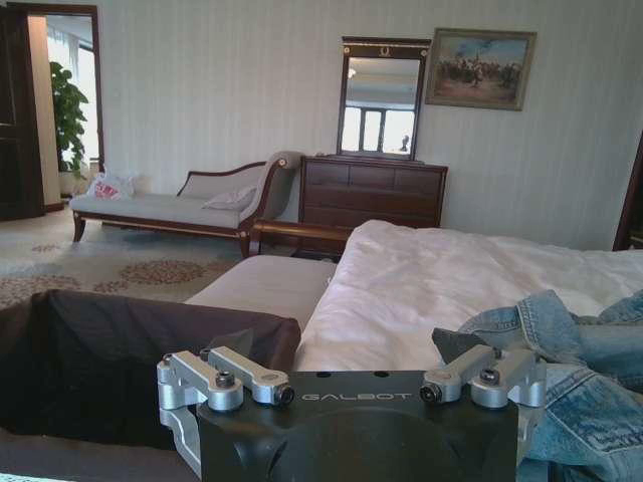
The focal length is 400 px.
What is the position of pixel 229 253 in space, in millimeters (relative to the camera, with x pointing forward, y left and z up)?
(3351, 785, -61)

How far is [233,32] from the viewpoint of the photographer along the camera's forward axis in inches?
138.26

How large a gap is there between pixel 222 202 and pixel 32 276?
1359mm

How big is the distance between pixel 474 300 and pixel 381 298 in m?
0.222

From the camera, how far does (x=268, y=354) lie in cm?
60.9

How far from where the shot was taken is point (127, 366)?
0.630 metres

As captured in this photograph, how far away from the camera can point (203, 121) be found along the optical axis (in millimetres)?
3719

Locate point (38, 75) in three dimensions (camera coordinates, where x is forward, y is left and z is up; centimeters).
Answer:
(400.9, 289.2, 174.0)

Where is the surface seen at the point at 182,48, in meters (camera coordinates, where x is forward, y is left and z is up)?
(3.600, 1.281, 1.808)

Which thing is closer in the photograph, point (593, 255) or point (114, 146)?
point (593, 255)

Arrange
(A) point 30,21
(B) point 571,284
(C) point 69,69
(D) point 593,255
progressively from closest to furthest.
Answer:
(B) point 571,284 < (D) point 593,255 < (A) point 30,21 < (C) point 69,69

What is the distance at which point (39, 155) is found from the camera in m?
4.094

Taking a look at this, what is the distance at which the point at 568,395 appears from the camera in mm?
329

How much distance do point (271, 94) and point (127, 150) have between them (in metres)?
1.543

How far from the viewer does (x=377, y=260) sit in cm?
113.0

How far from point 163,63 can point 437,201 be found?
9.130 feet

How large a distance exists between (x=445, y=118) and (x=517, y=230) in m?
1.189

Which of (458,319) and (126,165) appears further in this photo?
(126,165)

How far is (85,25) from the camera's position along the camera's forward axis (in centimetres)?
373.4

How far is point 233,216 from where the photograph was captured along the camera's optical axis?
3116 millimetres

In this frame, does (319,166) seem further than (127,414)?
Yes

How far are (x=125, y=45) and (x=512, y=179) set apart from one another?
3738 mm

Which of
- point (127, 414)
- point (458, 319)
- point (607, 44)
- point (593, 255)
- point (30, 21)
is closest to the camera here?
point (127, 414)
